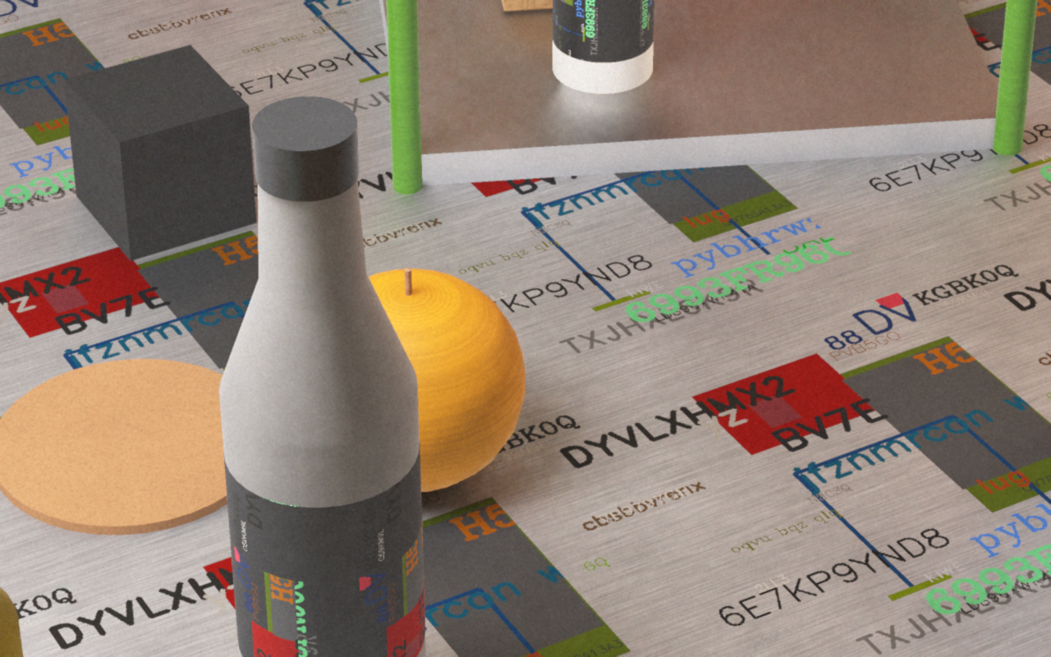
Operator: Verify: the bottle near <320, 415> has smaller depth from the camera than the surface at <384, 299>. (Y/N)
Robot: Y.
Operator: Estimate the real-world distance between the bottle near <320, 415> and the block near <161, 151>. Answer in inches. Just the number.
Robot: 13.2
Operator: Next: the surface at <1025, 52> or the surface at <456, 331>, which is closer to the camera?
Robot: surface at <456, 331>
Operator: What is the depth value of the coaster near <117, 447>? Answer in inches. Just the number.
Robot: 45.0
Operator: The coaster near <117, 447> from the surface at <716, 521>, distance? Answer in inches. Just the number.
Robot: 8.7
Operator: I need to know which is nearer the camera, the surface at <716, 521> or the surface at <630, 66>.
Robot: surface at <716, 521>
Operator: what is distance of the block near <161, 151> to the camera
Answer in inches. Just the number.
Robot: 48.5
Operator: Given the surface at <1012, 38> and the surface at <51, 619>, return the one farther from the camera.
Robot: surface at <1012, 38>
